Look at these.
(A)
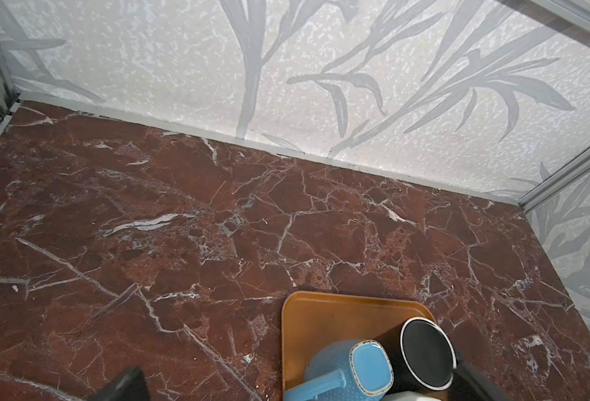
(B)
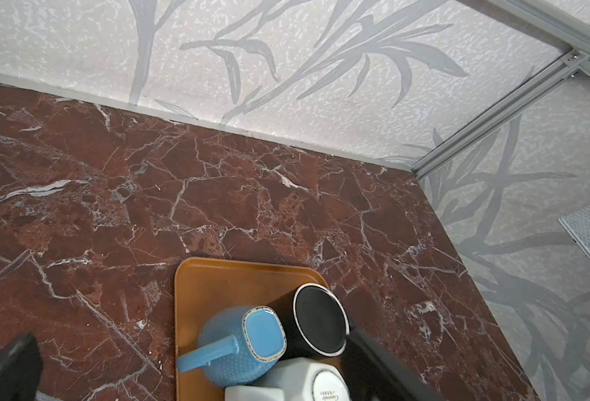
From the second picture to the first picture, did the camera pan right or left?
left

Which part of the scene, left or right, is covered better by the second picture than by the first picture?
right

